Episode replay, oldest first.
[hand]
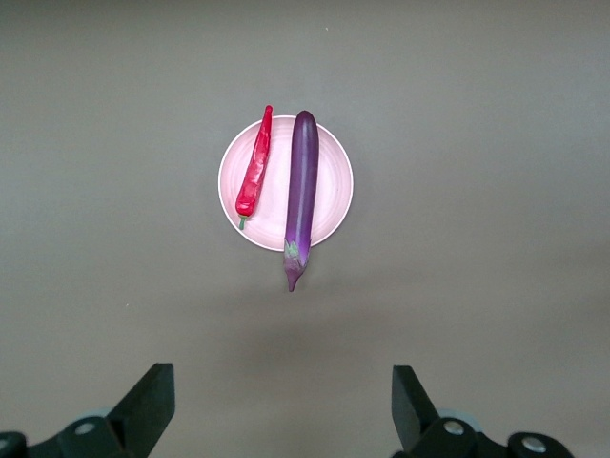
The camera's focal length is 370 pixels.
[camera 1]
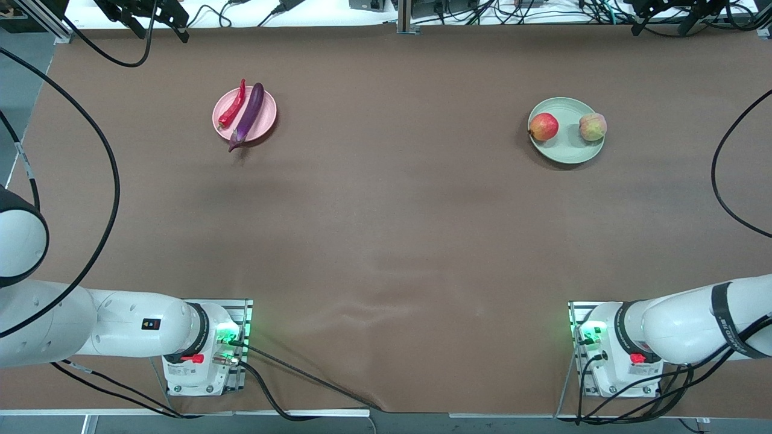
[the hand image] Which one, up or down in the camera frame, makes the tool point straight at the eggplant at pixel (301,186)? up
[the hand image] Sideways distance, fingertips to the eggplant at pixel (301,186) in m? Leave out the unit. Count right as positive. 0.001
